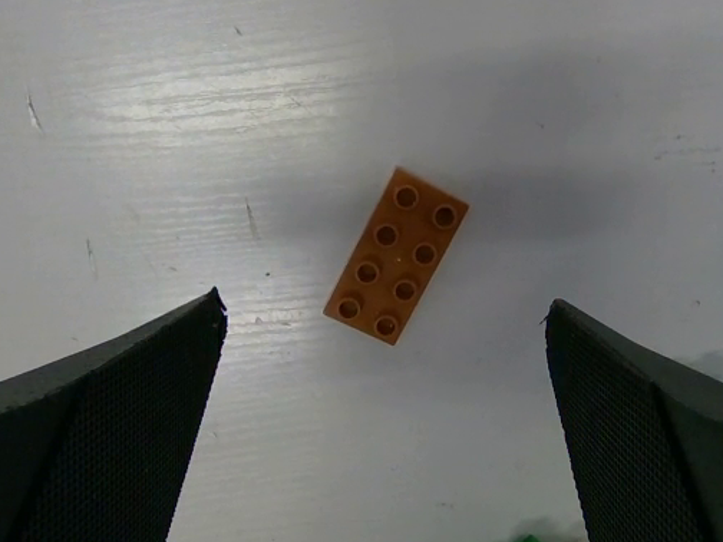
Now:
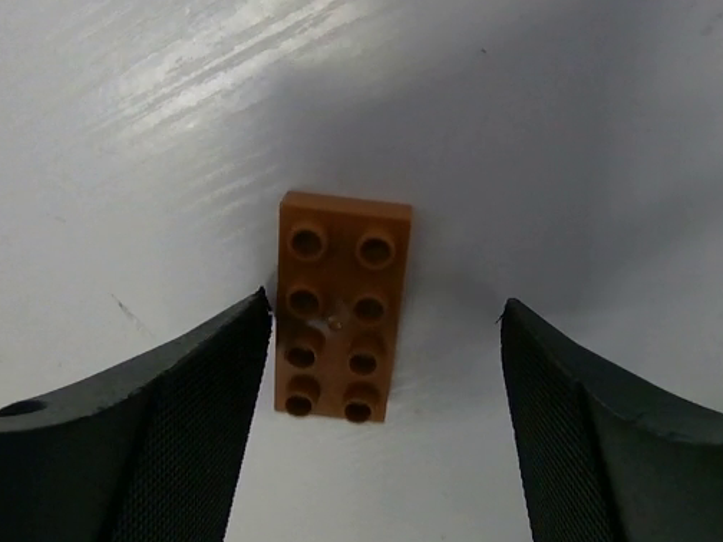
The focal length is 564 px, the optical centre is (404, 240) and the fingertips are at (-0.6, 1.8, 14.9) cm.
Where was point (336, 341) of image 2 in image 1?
[391, 270]
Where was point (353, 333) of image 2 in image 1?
[406, 267]
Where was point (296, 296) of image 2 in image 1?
[383, 229]
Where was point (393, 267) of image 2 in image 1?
[450, 232]
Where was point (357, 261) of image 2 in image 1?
[431, 219]
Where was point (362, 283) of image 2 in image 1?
[427, 234]
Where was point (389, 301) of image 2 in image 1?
[437, 255]
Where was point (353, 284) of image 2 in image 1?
[421, 233]
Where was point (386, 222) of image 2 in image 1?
[455, 203]
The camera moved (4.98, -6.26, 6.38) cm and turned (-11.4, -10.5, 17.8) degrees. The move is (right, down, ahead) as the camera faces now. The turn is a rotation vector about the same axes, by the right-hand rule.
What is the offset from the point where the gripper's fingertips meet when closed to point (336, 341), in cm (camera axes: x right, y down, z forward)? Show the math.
In image 1: (391, 270)
Lens distortion: small
Without the rotation = (391, 270) rotated by (11.4, 10.5, -17.8) degrees = (487, 145)
Disparity in y = 145 - 341 = -196 px
Pixels from centre = 145 - 240 = -95 px
Depth = (focal length · move down - pixels from centre · move ahead) / disparity = (564 · (-6.26) - (-95) · 6.38) / (-196) = (-3530.64 - (-606.1)) / (-196) = -2924.54 / (-196) = 14.9 cm
Right of the camera = (x - centre x) · depth / focal length = (336 - 404) · 14.9 / 564 = -1.8 cm
Down from the camera = (y - centre y) · depth / focal length = (341 - 240) · 14.9 / 564 = 2.7 cm
Offset = (right, down, depth) - fingertips = (-1.8, 2.7, 14.9) - (-0.6, 1.8, 14.9) = (-1.2, 0.9, 0.0) cm
Is that point where the fingertips would close? yes
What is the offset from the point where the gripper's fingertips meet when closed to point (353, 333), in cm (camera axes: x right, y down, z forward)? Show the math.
In image 1: (406, 267)
Lens distortion: small
Without the rotation = (406, 267) rotated by (11.4, 10.5, -17.8) degrees = (501, 137)
Disparity in y = 137 - 333 = -196 px
Pixels from centre = 137 - 240 = -103 px
Depth = (focal length · move down - pixels from centre · move ahead) / disparity = (564 · (-6.26) - (-103) · 6.38) / (-196) = (-3530.64 - (-657.14)) / (-196) = -2873.5 / (-196) = 14.7 cm
Right of the camera = (x - centre x) · depth / focal length = (353 - 404) · 14.7 / 564 = -1.3 cm
Down from the camera = (y - centre y) · depth / focal length = (333 - 240) · 14.7 / 564 = 2.4 cm
Offset = (right, down, depth) - fingertips = (-1.3, 2.4, 14.7) - (-0.6, 1.8, 14.9) = (-0.7, 0.6, -0.2) cm
Is that point where the fingertips would close? yes
